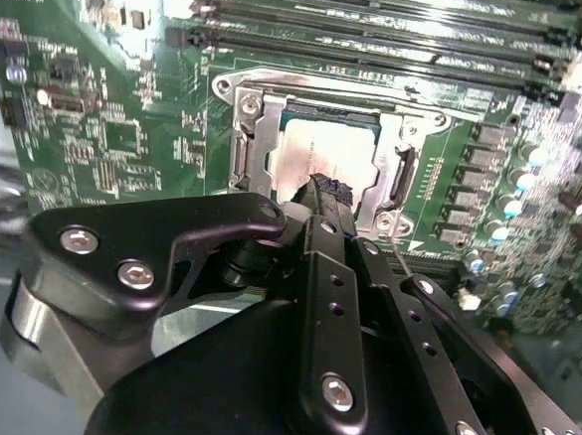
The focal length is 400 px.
Tell me the distance from the viewpoint to the cpu cover near (261, 134).
(A) 11.5 inches
(B) 6.7 inches
B

Tell me the distance from the viewpoint to the spot at pixel (548, 103).
(A) 9.3 inches
(B) 6.4 inches
B

Tell me the distance from the viewpoint to the spot at pixel (545, 232).
(A) 13.6 inches
(B) 23.7 inches
(C) 7.8 inches
C

Tell me the distance from the viewpoint to the spot at pixel (457, 160).
(A) 3.9 inches
(B) 7.1 inches
B

Tell me the distance from the viewpoint to the spot at pixel (551, 121).
(A) 6.6 inches
(B) 14.2 inches
A

